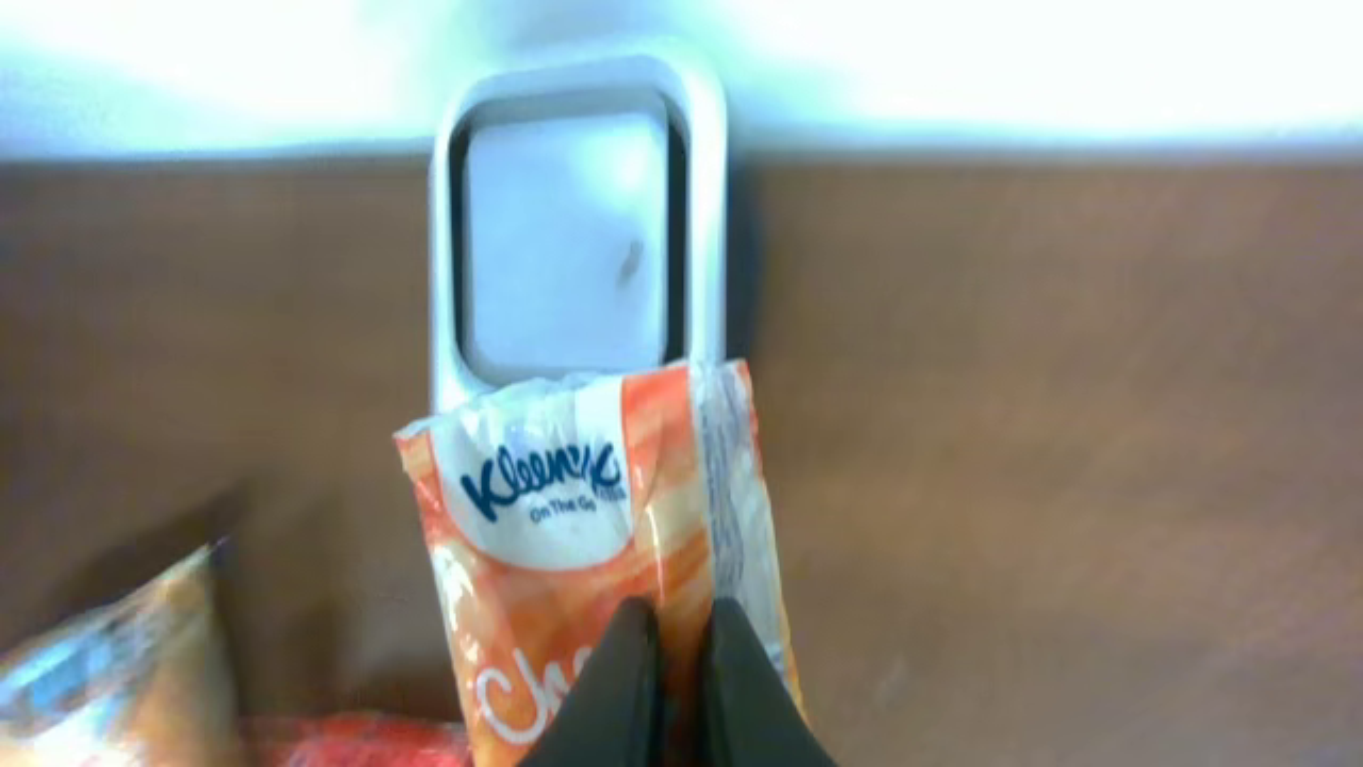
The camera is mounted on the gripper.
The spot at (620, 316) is 68 mm above the work surface.
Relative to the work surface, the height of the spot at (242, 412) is 0 mm.
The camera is 232 mm above the work surface.
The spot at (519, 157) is 82 mm above the work surface.
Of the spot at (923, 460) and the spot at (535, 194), the spot at (923, 460) is lower.
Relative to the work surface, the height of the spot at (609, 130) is 85 mm.
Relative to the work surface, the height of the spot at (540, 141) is 84 mm.
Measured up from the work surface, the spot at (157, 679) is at 33 mm.
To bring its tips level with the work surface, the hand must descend 136 mm.
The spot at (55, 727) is 51 mm above the work surface.
